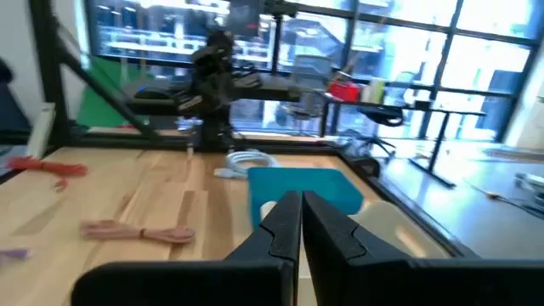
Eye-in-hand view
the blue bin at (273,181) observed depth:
51.3cm
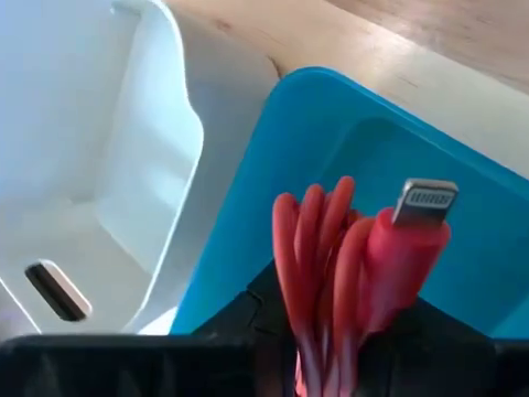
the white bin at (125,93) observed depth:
26.3cm
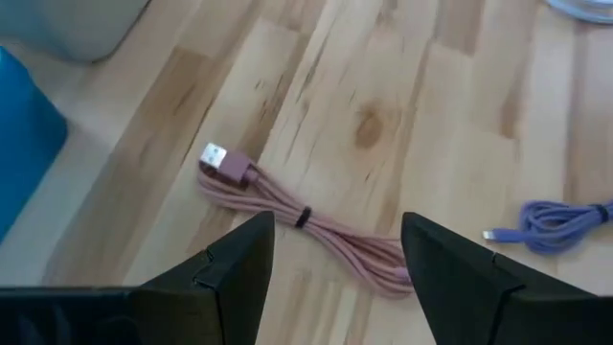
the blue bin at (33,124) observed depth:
16.6cm
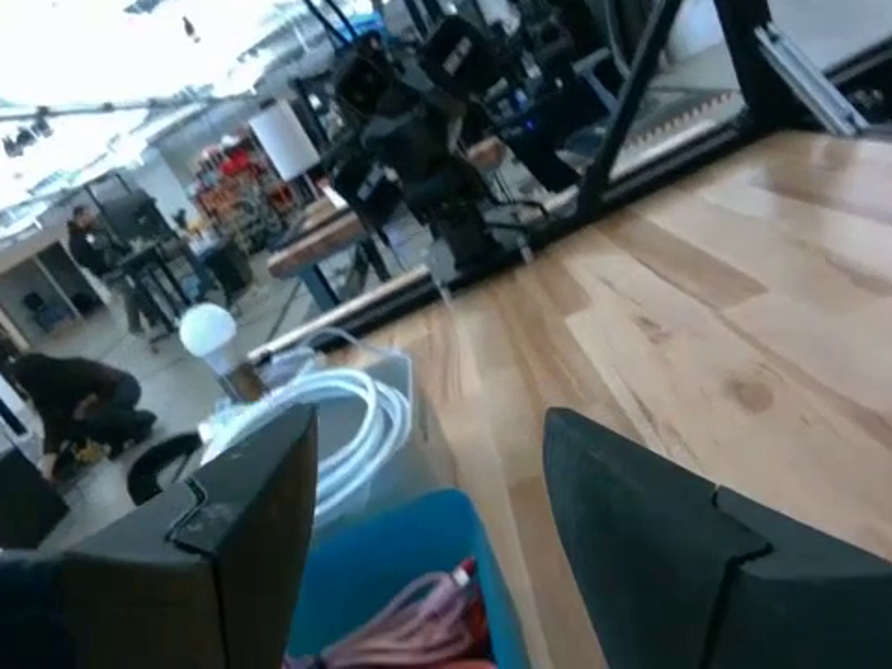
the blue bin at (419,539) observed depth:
31.4cm
